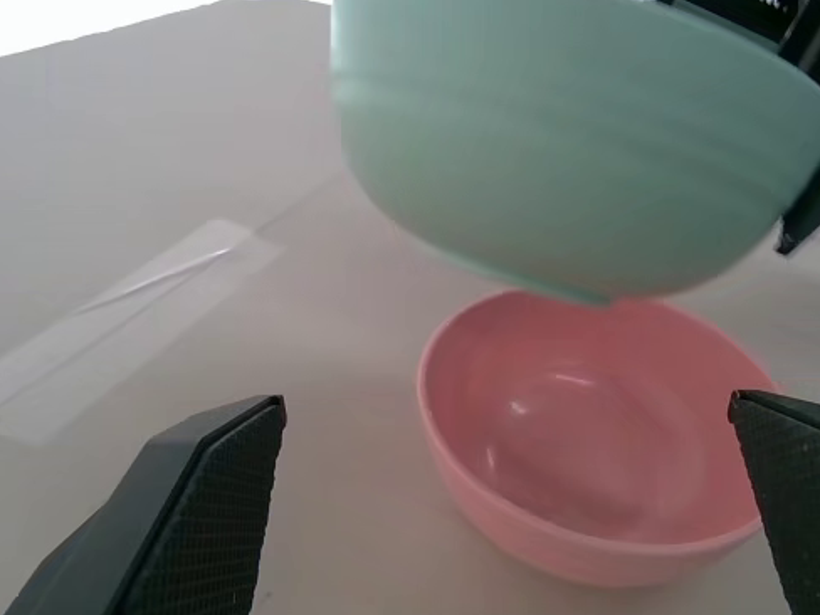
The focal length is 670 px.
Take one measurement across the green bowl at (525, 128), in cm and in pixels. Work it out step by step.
True size ≈ 11.6 cm
Endpoints: (333, 79), (795, 197)
Size in pixels = √((795 − 333)² + (197 − 79)²) = 477 px
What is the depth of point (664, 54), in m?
0.125
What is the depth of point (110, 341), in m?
0.310
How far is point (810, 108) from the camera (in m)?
0.142
